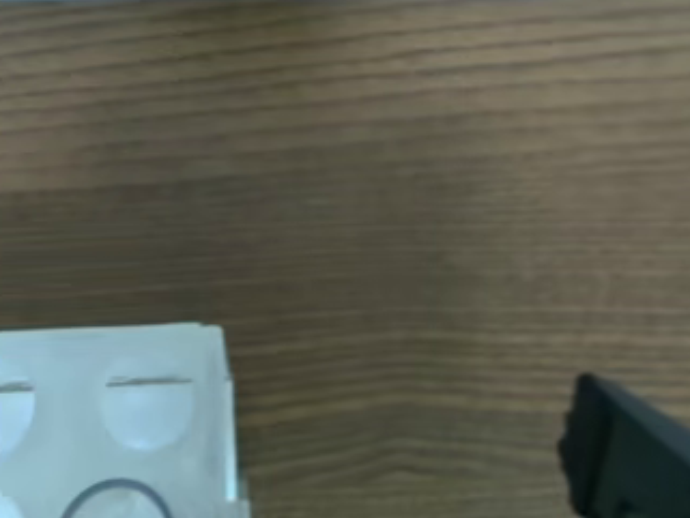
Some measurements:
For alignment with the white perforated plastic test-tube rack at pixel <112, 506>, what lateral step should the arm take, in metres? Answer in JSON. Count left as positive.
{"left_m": 0.033}
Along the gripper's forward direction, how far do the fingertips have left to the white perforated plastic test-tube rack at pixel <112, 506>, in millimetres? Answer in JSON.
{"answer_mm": 11}
